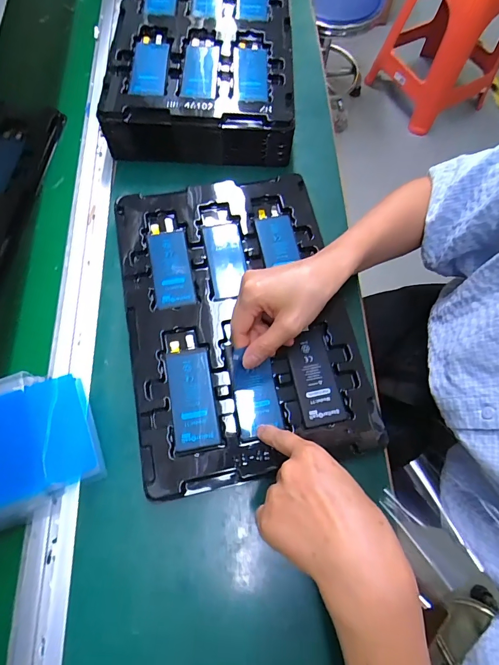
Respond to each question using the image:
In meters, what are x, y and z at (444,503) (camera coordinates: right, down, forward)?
(0.195, 0.171, 0.375)

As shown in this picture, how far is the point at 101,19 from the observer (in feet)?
1.933

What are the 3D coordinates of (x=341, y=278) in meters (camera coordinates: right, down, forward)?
(0.084, -0.049, 0.343)

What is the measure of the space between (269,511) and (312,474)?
0.040 m

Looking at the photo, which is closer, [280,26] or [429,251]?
[429,251]

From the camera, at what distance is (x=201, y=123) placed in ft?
1.446

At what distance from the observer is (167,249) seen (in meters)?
0.421

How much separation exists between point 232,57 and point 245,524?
543mm

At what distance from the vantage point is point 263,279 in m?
0.338

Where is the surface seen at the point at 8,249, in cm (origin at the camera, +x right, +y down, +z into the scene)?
(-28.6, -9.9, 44.5)

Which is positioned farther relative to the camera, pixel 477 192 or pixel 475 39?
pixel 475 39

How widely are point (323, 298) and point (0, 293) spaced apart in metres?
0.367

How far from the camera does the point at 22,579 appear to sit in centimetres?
33.6

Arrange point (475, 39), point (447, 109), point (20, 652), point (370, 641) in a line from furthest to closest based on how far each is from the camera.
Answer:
point (447, 109)
point (475, 39)
point (20, 652)
point (370, 641)

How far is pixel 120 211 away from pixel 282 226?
191 millimetres

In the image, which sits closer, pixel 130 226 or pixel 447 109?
pixel 130 226

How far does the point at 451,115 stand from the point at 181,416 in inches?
62.19

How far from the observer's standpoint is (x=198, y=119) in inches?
17.27

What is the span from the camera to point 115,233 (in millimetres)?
436

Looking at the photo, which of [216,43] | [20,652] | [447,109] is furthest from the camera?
[447,109]

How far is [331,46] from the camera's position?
1.376 meters

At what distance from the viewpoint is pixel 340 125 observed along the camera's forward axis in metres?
1.383

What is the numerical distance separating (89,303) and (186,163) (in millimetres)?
223
